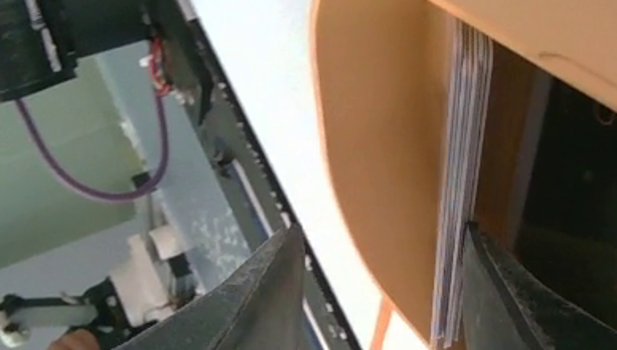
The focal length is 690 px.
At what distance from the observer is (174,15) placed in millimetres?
468

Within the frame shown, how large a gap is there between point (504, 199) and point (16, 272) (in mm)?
2214

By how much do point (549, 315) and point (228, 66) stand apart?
34.9 cm

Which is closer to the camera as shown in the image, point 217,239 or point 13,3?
point 13,3

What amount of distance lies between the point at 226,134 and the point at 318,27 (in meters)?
0.315

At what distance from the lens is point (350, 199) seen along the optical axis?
0.197 m

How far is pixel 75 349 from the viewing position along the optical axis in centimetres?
107.7

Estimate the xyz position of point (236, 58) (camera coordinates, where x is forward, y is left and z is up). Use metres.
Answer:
(0.401, 0.040, 0.067)

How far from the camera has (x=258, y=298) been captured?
4.02 inches

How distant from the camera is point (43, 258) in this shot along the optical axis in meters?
2.179

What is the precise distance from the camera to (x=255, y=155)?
1.425 ft

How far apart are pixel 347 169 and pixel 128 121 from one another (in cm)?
80.5

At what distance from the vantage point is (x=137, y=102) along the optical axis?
0.814 meters

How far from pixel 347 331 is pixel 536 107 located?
289 mm

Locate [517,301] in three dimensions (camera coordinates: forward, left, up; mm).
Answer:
(98, -31, -18)

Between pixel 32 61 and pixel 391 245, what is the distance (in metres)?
0.342

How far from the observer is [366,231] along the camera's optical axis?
0.195 meters

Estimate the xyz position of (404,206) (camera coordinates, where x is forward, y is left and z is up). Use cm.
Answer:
(19.8, -2.8, -0.9)

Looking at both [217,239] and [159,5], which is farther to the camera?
[217,239]

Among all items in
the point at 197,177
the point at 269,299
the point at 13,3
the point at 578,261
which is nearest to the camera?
the point at 269,299

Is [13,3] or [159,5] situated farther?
[159,5]

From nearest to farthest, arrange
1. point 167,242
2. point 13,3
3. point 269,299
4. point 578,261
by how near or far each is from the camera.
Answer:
point 269,299 → point 578,261 → point 13,3 → point 167,242

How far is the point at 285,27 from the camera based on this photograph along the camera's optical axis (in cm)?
31.3
